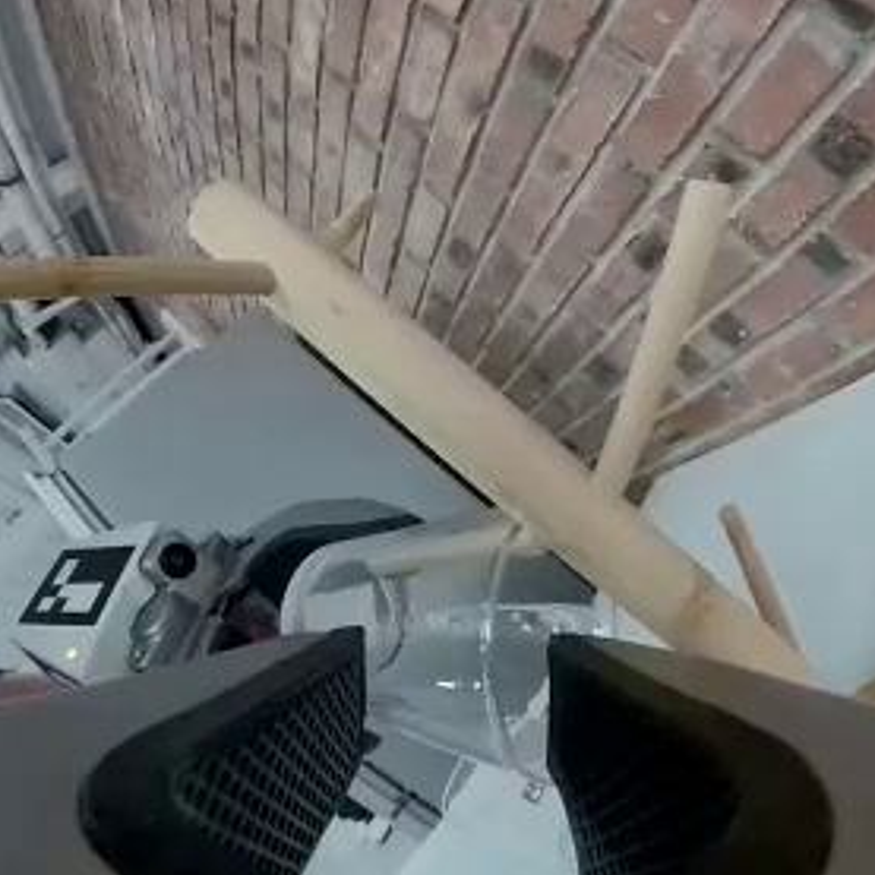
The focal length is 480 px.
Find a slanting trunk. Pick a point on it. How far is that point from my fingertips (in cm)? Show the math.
Where the fingertips would meet: at (422, 626), depth ≈ 10.7 cm
Slanting trunk: at (484, 421), depth ≈ 10.5 cm
Forward = object depth - fingertip depth = 10.5 - 10.7 = -0.2 cm
Right of the fingertips ≈ 1.4 cm
Down from the fingertips ≈ -4.9 cm
Total distance = sqrt(forward^2 + right^2 + down^2) = sqrt((-0.2)^2 + 1.4^2 + (-4.9)^2) = 5.1 cm
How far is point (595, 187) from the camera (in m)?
0.426
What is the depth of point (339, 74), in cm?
50.3
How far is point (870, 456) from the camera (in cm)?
29.8
